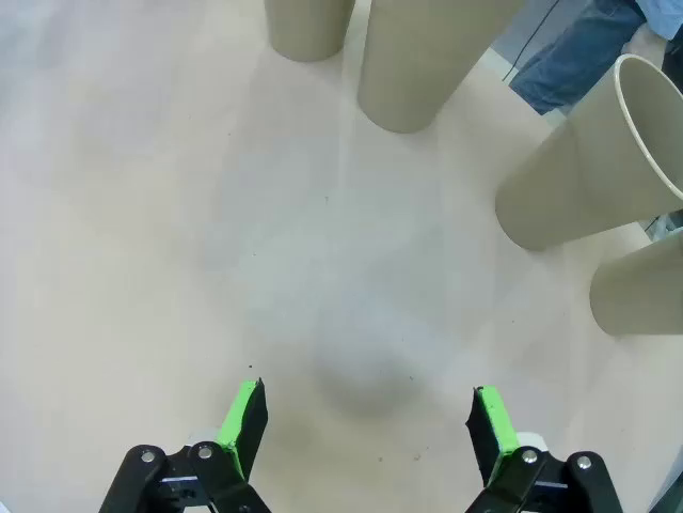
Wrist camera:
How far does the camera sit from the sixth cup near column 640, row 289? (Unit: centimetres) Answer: roughly 22.2 centimetres
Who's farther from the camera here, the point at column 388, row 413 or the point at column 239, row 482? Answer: the point at column 388, row 413
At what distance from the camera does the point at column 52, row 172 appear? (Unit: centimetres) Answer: roughly 25.1 centimetres
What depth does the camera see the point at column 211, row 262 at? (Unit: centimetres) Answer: roughly 25.4 centimetres
